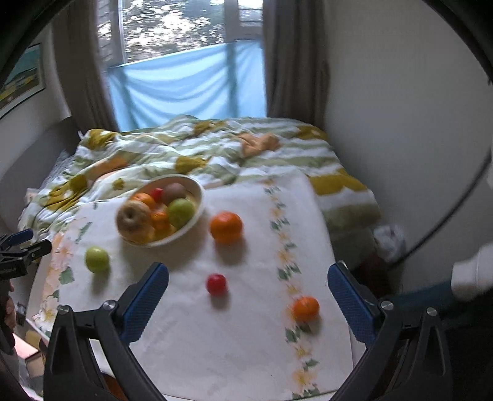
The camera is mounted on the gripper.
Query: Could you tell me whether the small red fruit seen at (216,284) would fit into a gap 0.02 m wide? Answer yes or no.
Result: No.
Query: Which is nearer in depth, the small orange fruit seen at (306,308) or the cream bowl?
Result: small orange fruit
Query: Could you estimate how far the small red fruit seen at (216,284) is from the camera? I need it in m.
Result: 0.252
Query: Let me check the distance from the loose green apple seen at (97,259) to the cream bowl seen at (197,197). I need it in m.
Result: 0.245
